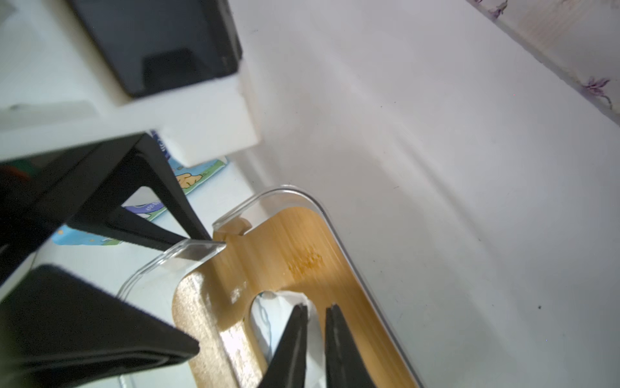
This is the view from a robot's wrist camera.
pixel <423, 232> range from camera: 20cm.
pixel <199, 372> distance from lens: 12cm.
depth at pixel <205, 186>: 23cm.
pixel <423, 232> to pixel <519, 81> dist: 18cm.
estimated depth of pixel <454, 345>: 18cm.
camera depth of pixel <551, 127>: 20cm.
